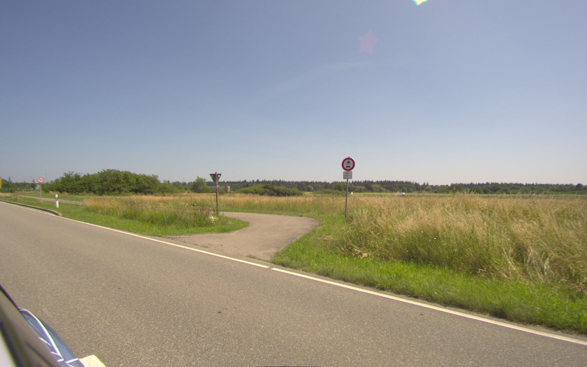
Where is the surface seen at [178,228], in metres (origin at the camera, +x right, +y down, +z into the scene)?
(-4.44, 1.81, 12.20)

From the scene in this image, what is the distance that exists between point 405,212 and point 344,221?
4.07 meters

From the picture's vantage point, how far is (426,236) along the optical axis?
6.78 meters

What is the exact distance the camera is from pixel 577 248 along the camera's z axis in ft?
18.3

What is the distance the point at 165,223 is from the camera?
13.1 meters

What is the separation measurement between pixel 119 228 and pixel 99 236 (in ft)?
5.93

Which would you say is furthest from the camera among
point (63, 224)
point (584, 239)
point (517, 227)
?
point (63, 224)

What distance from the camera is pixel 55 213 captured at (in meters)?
19.2

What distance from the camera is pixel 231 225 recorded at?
13695mm

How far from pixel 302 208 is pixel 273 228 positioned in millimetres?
7730

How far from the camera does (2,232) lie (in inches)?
424

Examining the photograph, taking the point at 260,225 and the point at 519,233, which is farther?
the point at 260,225

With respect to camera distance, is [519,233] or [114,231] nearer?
[519,233]

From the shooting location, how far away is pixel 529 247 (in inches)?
239

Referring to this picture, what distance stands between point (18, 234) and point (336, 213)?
46.7 ft

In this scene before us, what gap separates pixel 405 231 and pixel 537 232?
2504 millimetres

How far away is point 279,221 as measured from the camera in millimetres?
15553

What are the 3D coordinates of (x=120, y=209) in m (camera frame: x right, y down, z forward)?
(-10.37, 1.63, 18.74)

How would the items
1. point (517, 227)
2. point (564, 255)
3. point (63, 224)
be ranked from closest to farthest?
point (564, 255)
point (517, 227)
point (63, 224)

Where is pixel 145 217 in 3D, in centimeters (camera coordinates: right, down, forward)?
(-690, 163, 1466)

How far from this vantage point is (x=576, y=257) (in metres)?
5.28

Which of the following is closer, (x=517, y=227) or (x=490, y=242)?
(x=490, y=242)

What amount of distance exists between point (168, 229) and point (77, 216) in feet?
29.2
